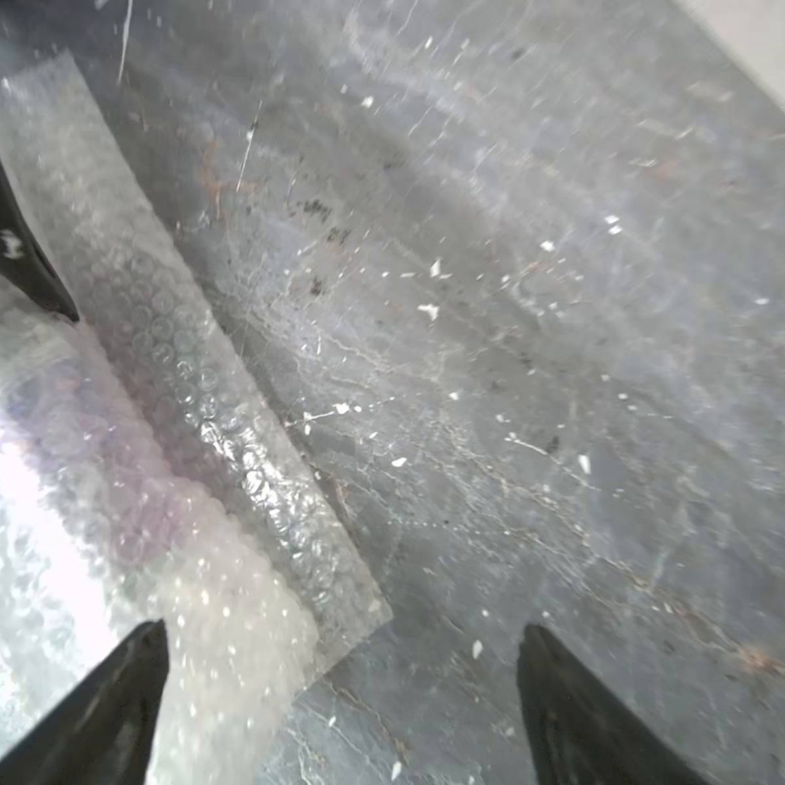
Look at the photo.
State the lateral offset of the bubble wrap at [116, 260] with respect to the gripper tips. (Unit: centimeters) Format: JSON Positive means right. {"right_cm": -11.8}
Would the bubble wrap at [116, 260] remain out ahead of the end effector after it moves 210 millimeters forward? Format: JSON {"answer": false}
